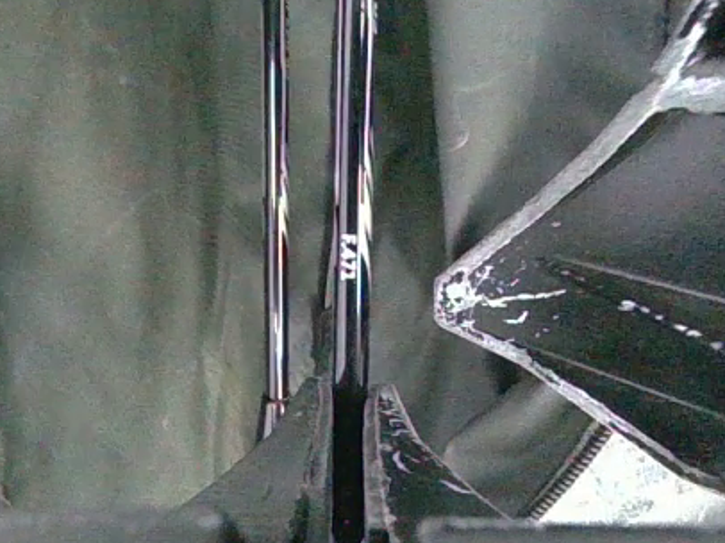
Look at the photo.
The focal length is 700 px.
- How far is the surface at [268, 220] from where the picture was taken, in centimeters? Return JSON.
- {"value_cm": 20.7}
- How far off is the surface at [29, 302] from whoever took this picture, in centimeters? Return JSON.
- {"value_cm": 23.1}
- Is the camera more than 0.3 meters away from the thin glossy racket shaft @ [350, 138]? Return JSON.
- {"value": false}
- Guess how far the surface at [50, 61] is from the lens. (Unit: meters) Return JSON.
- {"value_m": 0.223}
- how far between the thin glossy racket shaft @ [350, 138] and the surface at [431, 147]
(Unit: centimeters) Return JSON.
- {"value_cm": 9.3}
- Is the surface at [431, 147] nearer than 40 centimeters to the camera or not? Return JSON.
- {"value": true}
